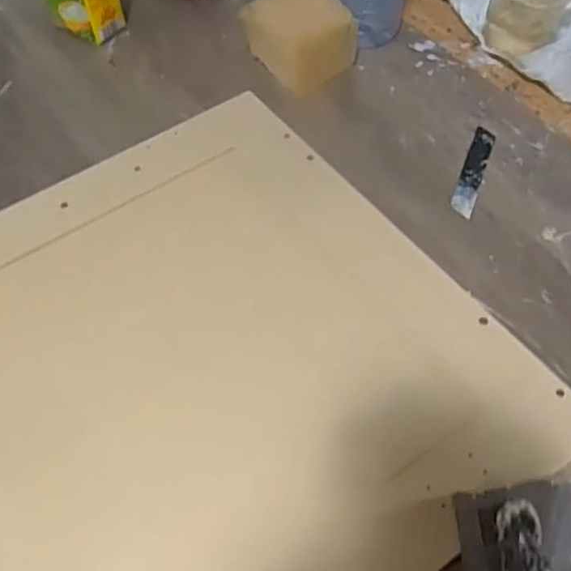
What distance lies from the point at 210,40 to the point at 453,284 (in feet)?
1.18

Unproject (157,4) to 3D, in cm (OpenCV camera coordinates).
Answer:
(-13.3, -29.1, 64.8)

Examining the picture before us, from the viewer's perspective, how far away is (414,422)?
37.0cm

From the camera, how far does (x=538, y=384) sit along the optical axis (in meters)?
0.38

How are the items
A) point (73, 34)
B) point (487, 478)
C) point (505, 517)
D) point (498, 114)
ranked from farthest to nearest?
point (73, 34) > point (498, 114) > point (487, 478) > point (505, 517)

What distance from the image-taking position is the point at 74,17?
0.60 meters

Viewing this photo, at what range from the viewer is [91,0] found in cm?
57.6

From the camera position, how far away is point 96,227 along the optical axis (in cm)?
47.3

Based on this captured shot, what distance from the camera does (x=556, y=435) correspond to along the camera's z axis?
35.7 centimetres

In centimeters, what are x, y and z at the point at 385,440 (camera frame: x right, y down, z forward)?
(6.0, 9.3, 36.7)

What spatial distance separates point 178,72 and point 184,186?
0.500ft

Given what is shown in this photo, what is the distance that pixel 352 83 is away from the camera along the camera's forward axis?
56.7 cm

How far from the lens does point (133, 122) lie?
1.811 feet

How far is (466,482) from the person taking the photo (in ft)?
1.14

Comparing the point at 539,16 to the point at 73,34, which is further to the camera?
the point at 73,34

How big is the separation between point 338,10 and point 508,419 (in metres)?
0.36

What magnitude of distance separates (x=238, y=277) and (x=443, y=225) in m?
0.16

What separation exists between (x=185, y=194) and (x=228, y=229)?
0.162 ft

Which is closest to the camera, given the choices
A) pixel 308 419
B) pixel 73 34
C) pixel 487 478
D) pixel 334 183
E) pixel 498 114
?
pixel 487 478

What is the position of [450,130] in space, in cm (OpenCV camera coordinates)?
(14.1, -13.1, 52.8)

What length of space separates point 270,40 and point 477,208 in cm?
22.9

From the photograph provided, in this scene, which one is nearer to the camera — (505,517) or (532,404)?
(505,517)

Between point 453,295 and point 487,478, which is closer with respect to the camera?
point 487,478
